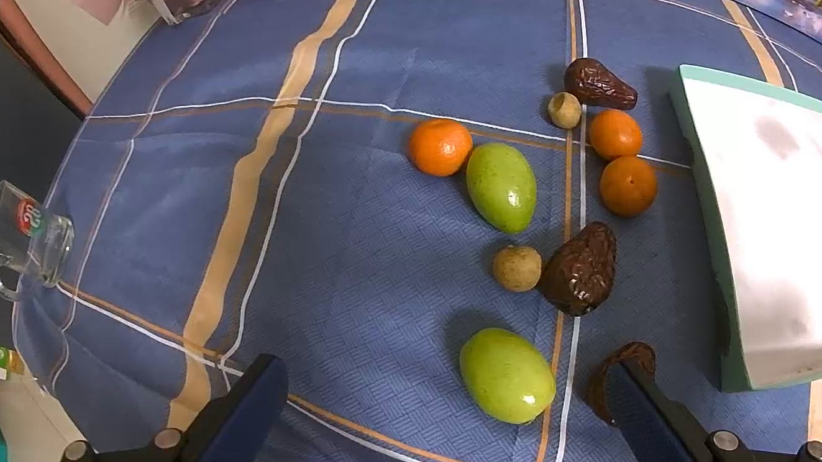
The green mango near [500, 176] measures 4 centimetres across.
The camera sees the green mango near [500, 176] at a depth of 20 centimetres.
